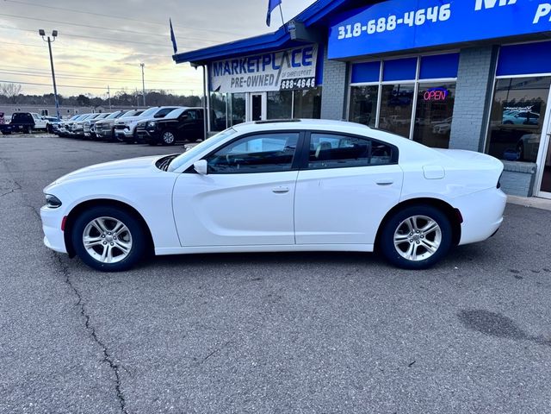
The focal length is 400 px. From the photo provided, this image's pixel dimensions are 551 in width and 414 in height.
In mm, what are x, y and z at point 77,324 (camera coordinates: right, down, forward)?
(-1622, 965, 3268)

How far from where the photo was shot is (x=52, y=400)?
7.94 ft

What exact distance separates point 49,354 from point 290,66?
12070 mm

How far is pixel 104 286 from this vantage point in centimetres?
398

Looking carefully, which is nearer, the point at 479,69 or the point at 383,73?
the point at 479,69

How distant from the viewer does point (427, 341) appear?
3059 millimetres

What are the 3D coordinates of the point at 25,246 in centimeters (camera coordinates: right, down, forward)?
(-325, 51, 517)

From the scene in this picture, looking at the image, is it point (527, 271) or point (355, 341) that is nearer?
point (355, 341)

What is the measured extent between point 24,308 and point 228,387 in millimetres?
2170

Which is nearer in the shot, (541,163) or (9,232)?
(9,232)

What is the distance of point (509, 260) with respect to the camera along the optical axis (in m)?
4.77

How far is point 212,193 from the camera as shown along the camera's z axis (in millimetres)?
4148

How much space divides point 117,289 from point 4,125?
37556mm

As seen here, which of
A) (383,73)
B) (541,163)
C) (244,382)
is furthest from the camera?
(383,73)

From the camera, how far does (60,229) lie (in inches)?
164

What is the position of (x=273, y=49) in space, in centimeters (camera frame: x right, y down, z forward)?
(-7, -535, 1356)

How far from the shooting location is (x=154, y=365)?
277 cm

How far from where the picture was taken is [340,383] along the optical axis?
2590 millimetres

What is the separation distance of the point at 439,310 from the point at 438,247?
1.02 m

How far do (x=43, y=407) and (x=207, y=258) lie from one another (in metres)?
2.50

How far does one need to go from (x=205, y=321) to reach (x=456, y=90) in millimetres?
7798

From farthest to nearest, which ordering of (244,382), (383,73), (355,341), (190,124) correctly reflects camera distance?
(190,124)
(383,73)
(355,341)
(244,382)

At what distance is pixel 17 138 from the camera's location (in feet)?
94.9
